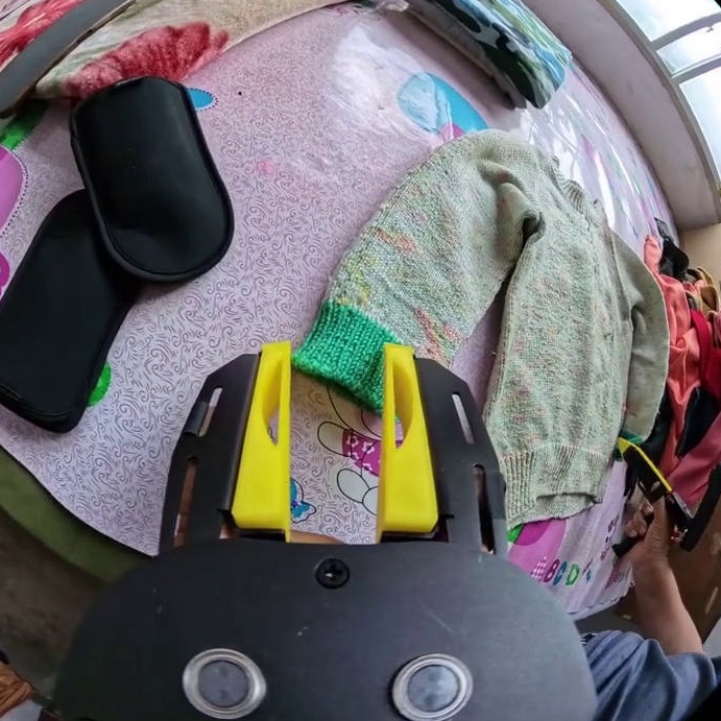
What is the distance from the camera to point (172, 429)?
173 millimetres

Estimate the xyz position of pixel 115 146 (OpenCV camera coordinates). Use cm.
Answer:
(-15.7, -14.2, 11.6)

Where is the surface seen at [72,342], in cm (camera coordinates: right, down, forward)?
(-18.5, -1.0, 13.1)

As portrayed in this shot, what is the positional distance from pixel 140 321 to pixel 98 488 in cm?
12.6

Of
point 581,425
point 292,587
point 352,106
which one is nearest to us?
point 292,587

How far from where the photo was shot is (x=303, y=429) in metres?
0.215

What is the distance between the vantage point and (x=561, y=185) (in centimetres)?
37.4

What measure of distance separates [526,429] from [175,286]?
1.145 feet

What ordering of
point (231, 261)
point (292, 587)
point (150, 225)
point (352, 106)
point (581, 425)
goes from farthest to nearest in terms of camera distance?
1. point (581, 425)
2. point (352, 106)
3. point (231, 261)
4. point (150, 225)
5. point (292, 587)

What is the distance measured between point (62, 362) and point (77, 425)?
0.155 feet

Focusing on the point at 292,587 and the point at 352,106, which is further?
the point at 352,106

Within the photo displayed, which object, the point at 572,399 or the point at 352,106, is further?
the point at 572,399

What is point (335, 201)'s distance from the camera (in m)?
0.230

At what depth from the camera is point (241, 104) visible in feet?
0.646

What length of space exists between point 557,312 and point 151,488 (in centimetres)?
45.9

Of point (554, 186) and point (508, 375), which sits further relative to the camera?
point (554, 186)

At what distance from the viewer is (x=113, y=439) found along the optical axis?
0.497 feet

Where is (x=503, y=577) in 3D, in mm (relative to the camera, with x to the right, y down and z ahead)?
(32, 45, 49)

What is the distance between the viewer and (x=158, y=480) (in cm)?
16.6

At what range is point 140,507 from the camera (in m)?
0.156

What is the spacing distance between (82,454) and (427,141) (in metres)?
0.434

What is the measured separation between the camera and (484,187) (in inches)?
11.70

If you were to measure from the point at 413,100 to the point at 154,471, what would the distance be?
46.2cm
